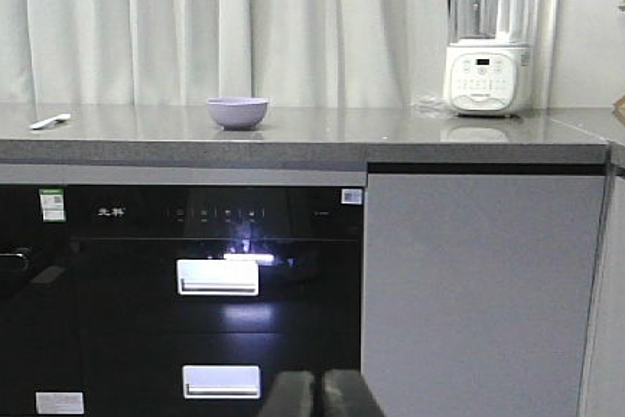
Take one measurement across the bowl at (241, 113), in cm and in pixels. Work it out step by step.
Physical size ≈ 11.2 cm
Edges: (210, 113), (264, 113)
Size in the image = 264 - 210 = 54 px
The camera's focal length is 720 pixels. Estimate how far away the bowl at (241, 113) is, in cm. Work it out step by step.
Depth = focal length * physical size / size in the image = 720 * 11.2 / 54 = 149.3 cm
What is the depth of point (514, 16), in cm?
167.6
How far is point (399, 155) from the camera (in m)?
1.364
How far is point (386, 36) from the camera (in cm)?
191.2
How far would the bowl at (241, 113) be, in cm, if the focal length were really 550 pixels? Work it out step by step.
Depth = focal length * physical size / size in the image = 550 * 11.2 / 54 = 114.1 cm
